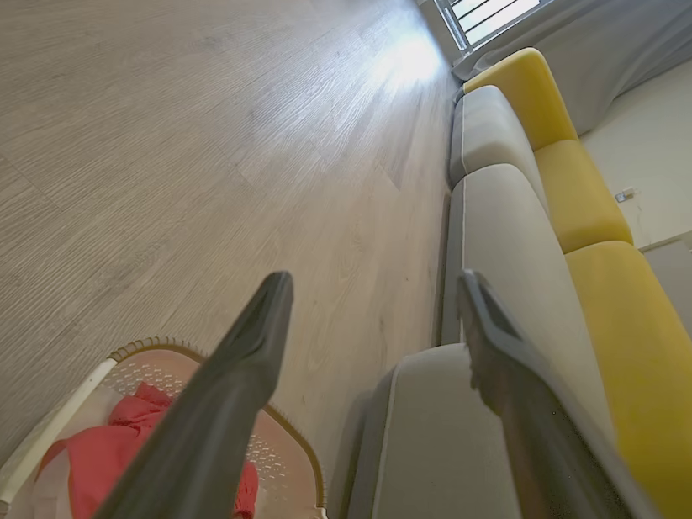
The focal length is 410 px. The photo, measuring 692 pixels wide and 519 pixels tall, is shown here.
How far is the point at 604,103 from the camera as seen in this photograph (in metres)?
3.184

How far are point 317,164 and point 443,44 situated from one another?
2.980 m

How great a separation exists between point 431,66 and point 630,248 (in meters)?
1.782

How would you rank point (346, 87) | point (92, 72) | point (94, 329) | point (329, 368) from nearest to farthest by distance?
point (94, 329)
point (92, 72)
point (329, 368)
point (346, 87)

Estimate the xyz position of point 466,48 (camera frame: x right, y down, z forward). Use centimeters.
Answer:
(106.7, -189.4, 347.4)

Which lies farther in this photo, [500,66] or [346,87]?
[500,66]

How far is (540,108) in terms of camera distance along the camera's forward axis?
267.4cm

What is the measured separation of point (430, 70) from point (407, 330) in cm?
216.7

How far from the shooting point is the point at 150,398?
1.504ft

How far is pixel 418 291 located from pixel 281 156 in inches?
23.27

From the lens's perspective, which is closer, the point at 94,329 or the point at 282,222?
the point at 94,329

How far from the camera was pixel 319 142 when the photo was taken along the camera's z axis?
1102mm

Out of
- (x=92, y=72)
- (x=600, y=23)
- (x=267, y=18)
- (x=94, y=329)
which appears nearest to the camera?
(x=94, y=329)

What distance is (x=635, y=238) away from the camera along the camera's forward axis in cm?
210.8

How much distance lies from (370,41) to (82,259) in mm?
1692

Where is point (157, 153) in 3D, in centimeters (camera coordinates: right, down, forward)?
(-29.8, -16.9, 66.9)

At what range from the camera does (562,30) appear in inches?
121.14

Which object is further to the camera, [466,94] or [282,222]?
[466,94]

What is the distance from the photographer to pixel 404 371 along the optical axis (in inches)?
29.78

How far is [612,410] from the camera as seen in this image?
4.155ft

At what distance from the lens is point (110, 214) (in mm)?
576

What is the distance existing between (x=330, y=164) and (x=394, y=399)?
2.116ft

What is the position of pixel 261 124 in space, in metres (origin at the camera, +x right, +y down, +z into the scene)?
(-0.188, -0.303, 0.919)
